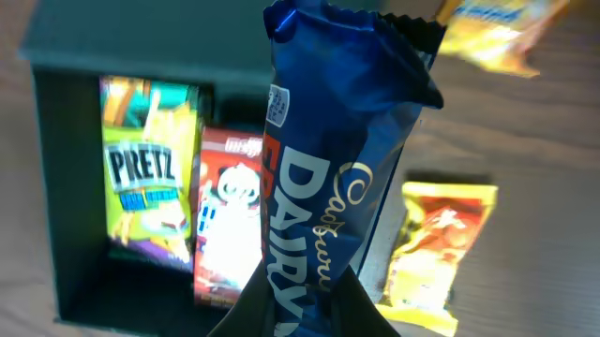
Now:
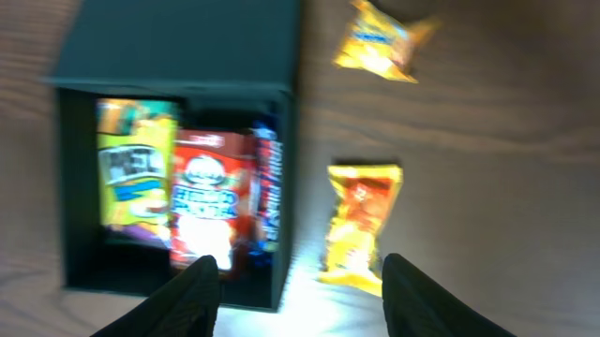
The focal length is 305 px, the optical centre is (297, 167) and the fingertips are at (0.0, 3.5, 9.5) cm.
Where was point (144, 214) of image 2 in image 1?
[159, 230]
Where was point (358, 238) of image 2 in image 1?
[435, 272]
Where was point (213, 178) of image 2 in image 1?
[251, 195]
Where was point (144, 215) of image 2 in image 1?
[159, 231]
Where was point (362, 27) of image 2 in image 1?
[483, 1]
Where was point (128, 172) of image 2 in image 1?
[140, 177]
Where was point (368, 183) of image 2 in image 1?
[453, 204]
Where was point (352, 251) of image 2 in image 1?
[426, 286]
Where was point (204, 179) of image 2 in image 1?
[240, 196]
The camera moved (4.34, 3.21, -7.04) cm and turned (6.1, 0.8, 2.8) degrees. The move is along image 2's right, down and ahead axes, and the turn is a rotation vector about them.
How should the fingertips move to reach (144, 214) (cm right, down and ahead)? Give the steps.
In image 1: (159, 230)
Lens distortion: small
With the camera's turn undone = (159, 230) rotated by (-6.1, -0.8, -2.8) degrees = (154, 272)
Shift in y = 272 - 214 = 58 px
Pixels from centre = 272 - 167 = 105 px
Depth = (focal length × move down - pixels from centre × move ahead) / shift = (305 × 3.21 - 105 × (-7.04)) / 58 = (979.05 - (-739.2)) / 58 = 1718.25 / 58 = 29.6 cm
Right of the camera = (x - centre x) × depth / focal length = (144 - 297) × 29.6 / 305 = -14.8 cm
Down from the camera = (y - centre y) × depth / focal length = (214 - 167) × 29.6 / 305 = 4.6 cm
From the fingertips = (right, down, depth) - fingertips = (-14.8, 4.6, 29.6) - (0.0, 3.5, 9.5) = (-14.8, 1.1, 20.1) cm
Between the fingers? no
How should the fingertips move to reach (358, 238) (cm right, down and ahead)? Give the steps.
In image 1: (435, 272)
Lens distortion: small
With the camera's turn undone = (435, 272) rotated by (-6.1, -0.8, -2.8) degrees = (442, 302)
Shift in x = 442 - 358 = 84 px
Pixels from centre = 442 - 297 = 145 px
Depth = (focal length × move right - pixels from centre × move ahead) / shift = (305 × 4.34 - 145 × (-7.04)) / 84 = (1323.7 - (-1020.8)) / 84 = 2344.5 / 84 = 27.9 cm
Right of the camera ≈ 5.7 cm
Down from the camera ≈ 6.6 cm
From the fingertips = (right, down, depth) - fingertips = (5.7, 6.6, 27.9) - (0.0, 3.5, 9.5) = (5.7, 3.1, 18.4) cm
Between the fingers? no
